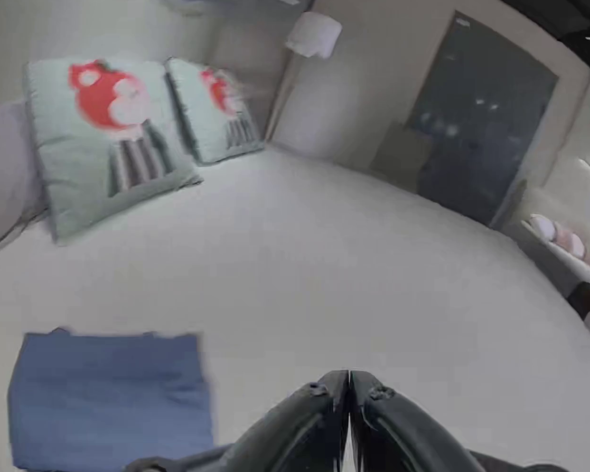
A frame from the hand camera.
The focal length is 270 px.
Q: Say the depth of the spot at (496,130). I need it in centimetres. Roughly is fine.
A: around 222 cm
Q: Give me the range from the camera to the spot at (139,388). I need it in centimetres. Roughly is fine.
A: around 23 cm
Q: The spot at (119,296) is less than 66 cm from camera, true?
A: yes
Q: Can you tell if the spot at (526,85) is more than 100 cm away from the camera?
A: yes
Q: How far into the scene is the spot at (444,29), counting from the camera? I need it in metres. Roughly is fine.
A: around 1.95 m
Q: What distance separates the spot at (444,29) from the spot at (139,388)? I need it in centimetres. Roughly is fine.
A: around 328 cm
